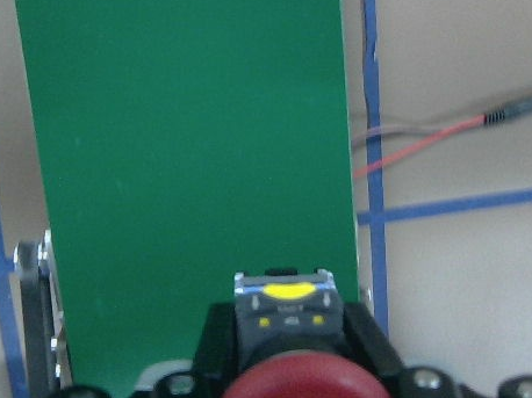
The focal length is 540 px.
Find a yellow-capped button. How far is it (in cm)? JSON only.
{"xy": [287, 291], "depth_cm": 14.4}
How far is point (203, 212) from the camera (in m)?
0.27
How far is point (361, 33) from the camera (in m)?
0.34
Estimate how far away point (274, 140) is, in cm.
26.5
